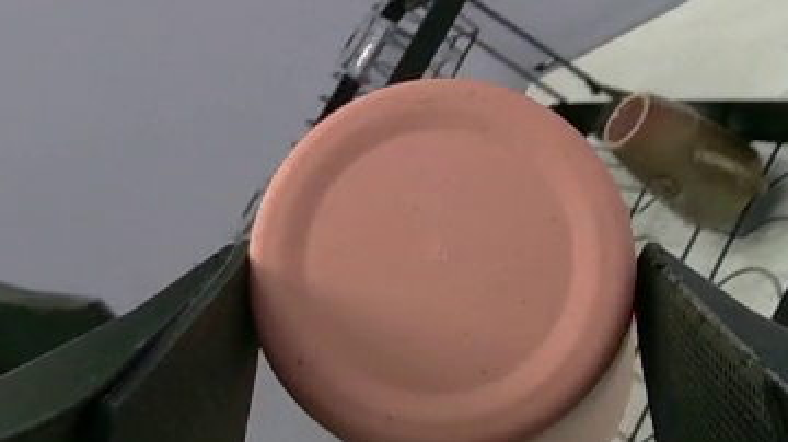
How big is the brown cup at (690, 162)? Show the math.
Real size ≈ 10.2 cm
Opposite edges: (615, 108), (750, 205)
Size in pixels = sqrt((750 - 615)^2 + (205 - 108)^2) = 166 px
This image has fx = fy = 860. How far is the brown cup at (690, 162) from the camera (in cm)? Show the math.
Distance = focal length * real size / size in pixels = 860 * 10.2 / 166 = 52.8 cm
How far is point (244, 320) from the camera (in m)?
0.126
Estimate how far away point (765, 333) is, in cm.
9.8
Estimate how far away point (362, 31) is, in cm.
62.8
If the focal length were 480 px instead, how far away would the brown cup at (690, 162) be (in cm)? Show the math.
Distance = focal length * real size / size in pixels = 480 * 10.2 / 166 = 29.5 cm
